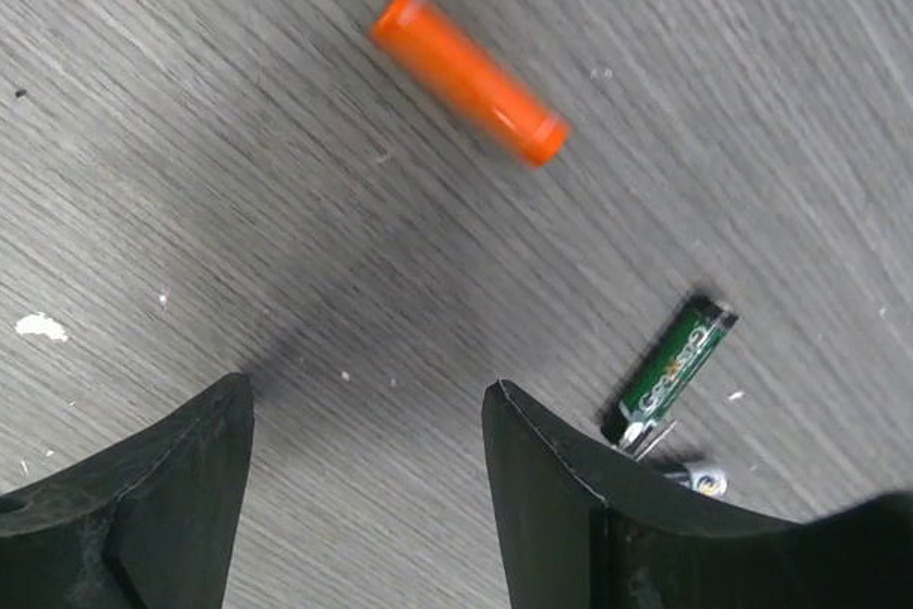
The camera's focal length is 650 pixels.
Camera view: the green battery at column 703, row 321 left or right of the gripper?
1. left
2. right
2

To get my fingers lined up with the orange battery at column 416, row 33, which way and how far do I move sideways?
right: 1.0 centimetres

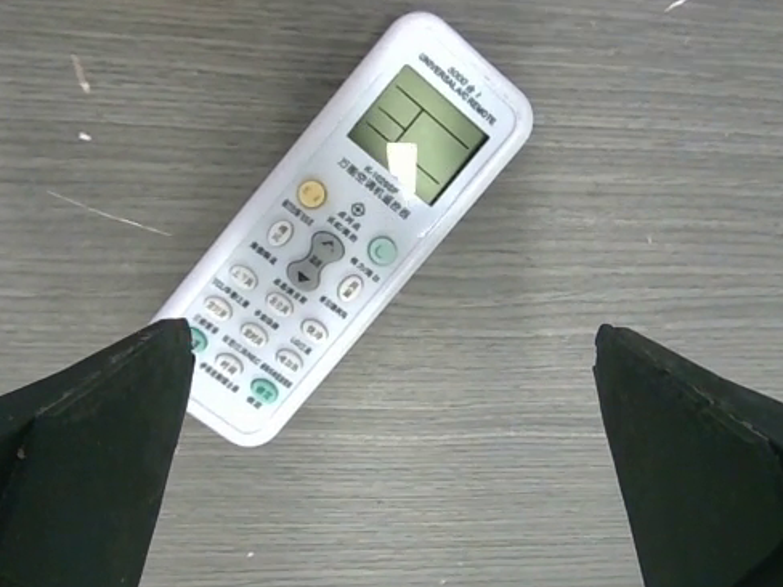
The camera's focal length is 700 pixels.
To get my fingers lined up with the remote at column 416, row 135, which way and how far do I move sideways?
right: 0.7 centimetres

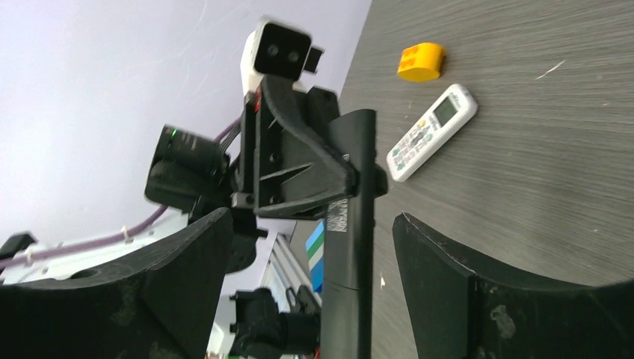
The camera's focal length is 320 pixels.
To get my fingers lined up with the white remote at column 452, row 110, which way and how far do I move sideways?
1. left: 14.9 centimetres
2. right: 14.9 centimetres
2

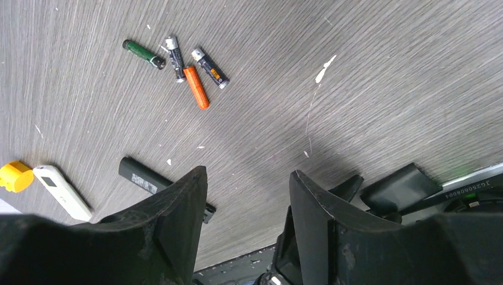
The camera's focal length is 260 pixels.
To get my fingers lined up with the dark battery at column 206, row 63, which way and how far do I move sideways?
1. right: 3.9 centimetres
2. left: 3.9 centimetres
2

